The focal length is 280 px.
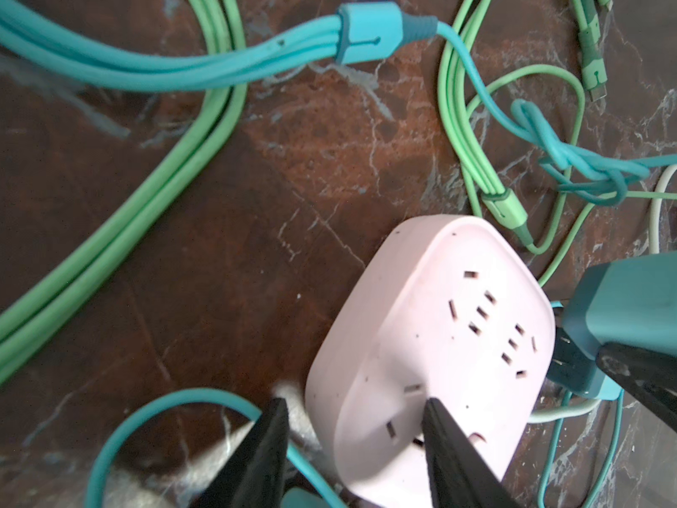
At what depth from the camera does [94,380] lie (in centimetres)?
8.2

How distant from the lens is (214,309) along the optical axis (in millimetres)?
93

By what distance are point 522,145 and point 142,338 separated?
7.43 inches

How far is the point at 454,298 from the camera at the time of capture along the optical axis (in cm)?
9.7

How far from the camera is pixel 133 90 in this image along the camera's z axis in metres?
0.080

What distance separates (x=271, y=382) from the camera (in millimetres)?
103

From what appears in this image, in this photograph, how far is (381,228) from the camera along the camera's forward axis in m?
0.117

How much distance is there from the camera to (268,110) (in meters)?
0.094

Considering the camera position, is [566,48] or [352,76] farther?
[566,48]

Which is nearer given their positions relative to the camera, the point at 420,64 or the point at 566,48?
the point at 420,64

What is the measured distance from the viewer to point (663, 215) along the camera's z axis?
249 millimetres

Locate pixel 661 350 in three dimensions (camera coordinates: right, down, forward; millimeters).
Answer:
(123, 34, 100)

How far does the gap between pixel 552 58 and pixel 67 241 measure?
0.763 ft

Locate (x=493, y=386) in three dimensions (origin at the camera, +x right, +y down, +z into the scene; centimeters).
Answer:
(6.2, 4.9, 10.9)

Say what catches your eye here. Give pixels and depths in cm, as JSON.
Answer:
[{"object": "teal charger plug", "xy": [655, 304], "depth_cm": 9.9}]

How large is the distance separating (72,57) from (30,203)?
34 millimetres

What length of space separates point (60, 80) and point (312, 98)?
0.215 feet
